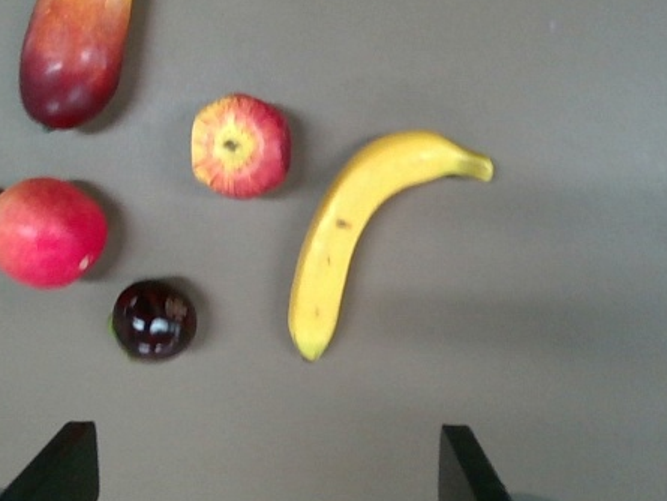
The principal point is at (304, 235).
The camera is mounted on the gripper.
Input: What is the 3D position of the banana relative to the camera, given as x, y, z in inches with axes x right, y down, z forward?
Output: (2.6, -2.0, 15.4)
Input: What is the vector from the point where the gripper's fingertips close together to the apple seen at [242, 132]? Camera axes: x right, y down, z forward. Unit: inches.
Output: (-1.2, -5.0, 8.0)
